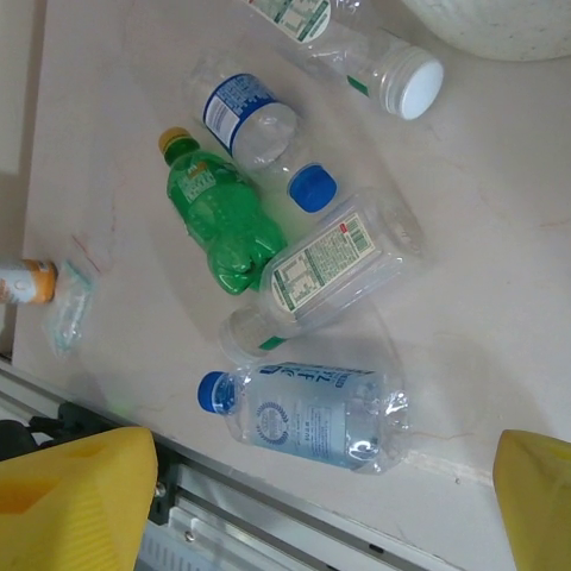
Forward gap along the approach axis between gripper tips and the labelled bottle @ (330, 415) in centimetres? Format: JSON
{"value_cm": 14.6}
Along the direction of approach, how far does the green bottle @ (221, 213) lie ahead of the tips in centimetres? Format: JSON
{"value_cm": 25.7}
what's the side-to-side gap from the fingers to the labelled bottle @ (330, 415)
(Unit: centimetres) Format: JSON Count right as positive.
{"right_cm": 0.4}
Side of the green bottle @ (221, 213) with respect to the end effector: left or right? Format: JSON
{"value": "left"}
